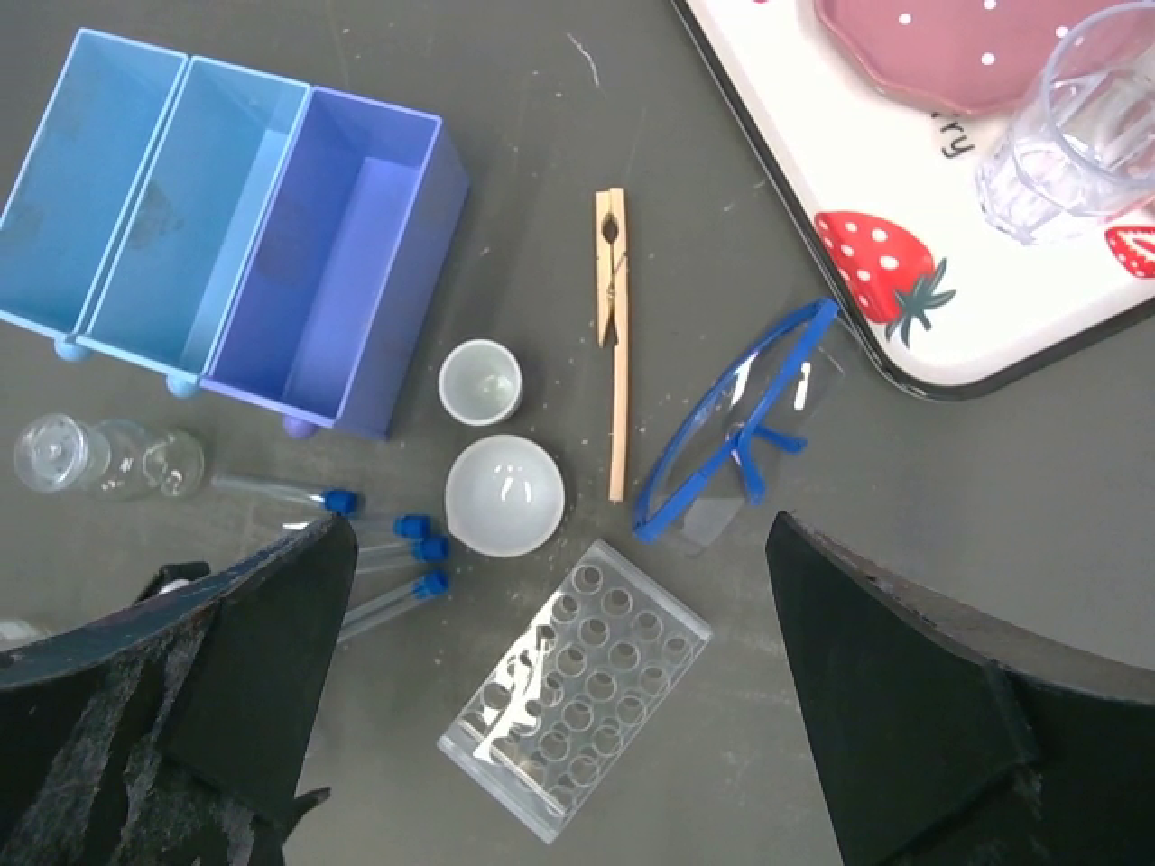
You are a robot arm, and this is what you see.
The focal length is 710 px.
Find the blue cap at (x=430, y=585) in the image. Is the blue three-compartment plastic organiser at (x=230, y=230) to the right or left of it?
left

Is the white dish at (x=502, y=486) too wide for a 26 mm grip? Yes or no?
yes

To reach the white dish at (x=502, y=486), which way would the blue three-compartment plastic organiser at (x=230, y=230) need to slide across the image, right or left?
right

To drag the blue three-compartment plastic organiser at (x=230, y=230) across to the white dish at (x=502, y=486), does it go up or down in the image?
down

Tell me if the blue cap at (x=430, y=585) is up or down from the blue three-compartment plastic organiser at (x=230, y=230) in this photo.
down

